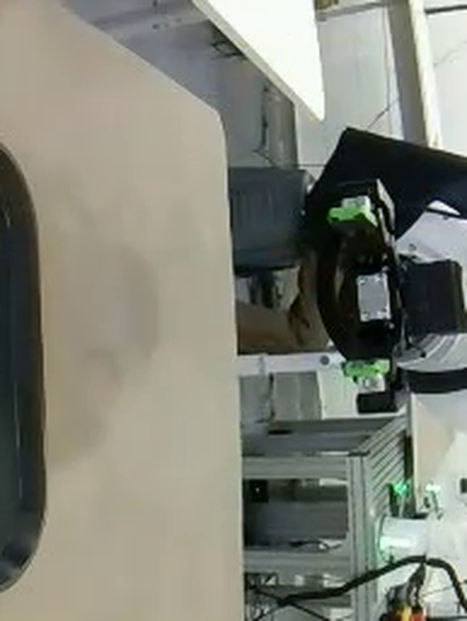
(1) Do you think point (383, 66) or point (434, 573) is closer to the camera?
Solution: Point (434, 573)
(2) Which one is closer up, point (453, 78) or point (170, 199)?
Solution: Point (170, 199)
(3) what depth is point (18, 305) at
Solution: Around 0.52 m
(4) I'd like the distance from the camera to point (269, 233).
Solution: Around 2.58 m
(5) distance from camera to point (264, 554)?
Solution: Around 2.46 m
